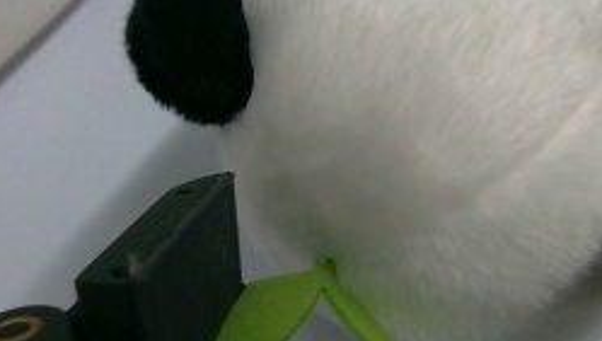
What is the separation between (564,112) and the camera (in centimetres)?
9.8

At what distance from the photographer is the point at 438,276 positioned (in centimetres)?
10.6

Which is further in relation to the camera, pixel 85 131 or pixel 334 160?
pixel 85 131

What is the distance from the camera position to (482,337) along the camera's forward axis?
0.109 m

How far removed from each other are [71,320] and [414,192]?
0.203ft

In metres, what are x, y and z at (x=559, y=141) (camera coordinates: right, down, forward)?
(0.051, -0.006, 0.098)

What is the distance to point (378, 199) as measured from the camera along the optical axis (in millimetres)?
106

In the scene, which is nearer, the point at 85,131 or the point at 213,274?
the point at 213,274

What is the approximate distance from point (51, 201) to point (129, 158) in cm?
3.1

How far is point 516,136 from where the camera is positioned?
0.319 ft

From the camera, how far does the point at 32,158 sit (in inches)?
8.58

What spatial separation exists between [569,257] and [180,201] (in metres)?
0.072

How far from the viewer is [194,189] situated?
0.096 m

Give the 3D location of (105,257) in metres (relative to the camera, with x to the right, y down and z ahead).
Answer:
(-0.025, 0.011, 0.073)

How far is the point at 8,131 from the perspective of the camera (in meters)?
0.224

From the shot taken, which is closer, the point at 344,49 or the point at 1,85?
the point at 344,49

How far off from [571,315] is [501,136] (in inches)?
1.48

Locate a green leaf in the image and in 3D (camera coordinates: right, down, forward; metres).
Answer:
(296,320), at (-0.001, 0.025, 0.090)
